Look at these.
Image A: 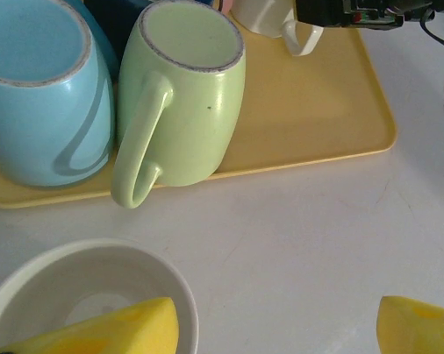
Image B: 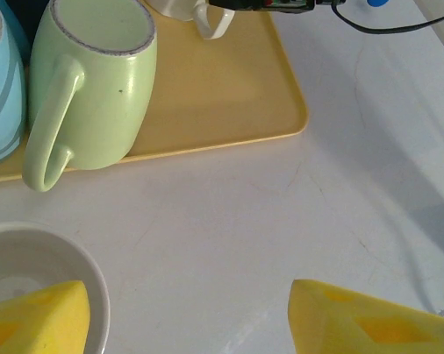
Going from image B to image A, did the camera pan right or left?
left
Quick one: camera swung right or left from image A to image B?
right
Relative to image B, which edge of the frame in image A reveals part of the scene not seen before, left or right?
left
